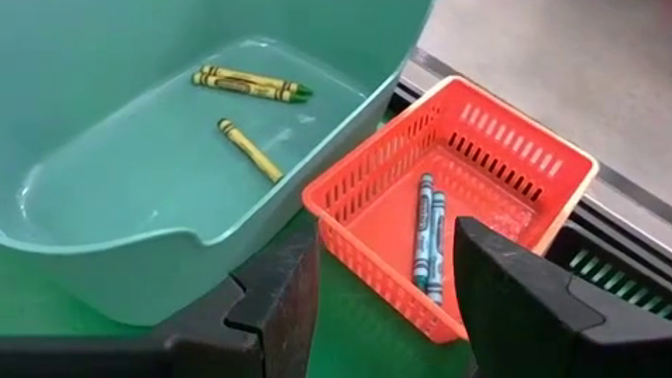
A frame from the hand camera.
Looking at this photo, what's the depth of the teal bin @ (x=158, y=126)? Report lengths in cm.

34 cm

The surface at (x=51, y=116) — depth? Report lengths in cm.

30 cm

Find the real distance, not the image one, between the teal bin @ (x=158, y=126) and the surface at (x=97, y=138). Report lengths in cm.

4 cm

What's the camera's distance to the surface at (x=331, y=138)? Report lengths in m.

0.24 m

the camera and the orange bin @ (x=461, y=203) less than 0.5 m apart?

Yep

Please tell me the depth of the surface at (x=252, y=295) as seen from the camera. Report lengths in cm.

7 cm

